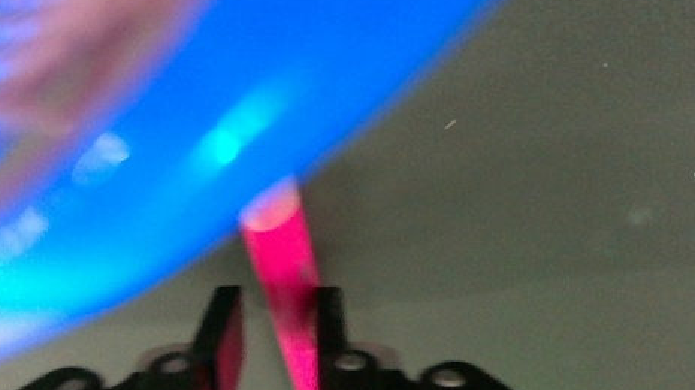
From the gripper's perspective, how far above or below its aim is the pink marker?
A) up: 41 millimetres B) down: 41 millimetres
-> A)
